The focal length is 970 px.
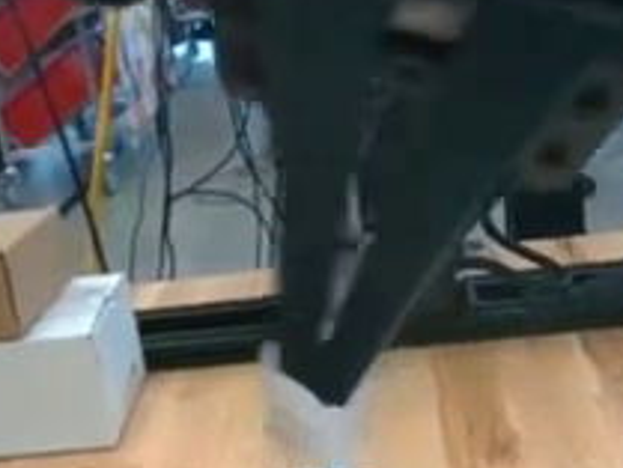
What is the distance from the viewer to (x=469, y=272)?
0.711 meters

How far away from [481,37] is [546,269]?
566mm

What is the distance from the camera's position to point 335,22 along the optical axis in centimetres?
15.8

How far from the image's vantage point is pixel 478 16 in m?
0.154

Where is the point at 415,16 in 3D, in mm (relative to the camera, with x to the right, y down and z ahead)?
(17, -37, 173)

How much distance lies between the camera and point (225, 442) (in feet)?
1.892

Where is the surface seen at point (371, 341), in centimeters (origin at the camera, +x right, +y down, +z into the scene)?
(0.9, 1.8, 15.7)

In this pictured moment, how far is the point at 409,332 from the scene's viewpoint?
0.670 m

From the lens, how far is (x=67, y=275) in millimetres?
631

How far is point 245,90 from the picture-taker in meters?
0.192

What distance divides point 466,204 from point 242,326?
0.548 m

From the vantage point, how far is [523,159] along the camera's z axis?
0.160m

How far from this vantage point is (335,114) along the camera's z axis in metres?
0.160

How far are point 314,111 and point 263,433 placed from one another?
446mm

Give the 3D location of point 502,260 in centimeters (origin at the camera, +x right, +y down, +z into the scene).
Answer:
(13.9, 2.1, 72.5)
